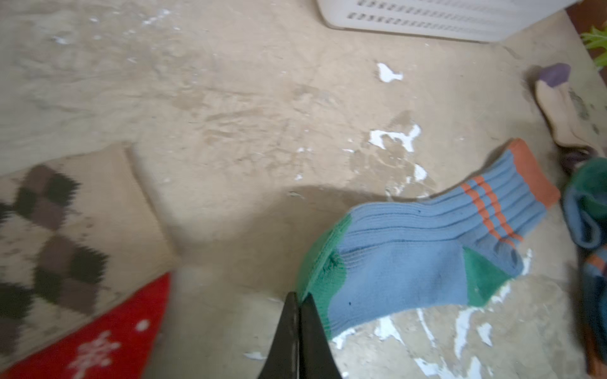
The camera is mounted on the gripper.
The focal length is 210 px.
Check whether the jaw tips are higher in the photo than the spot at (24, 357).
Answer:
Yes.
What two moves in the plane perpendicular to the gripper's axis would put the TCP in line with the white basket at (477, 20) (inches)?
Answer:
Right by 7.3 in, then up by 5.2 in.
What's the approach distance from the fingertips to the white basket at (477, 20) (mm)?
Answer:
209 mm.
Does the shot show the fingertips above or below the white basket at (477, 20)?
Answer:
Below.
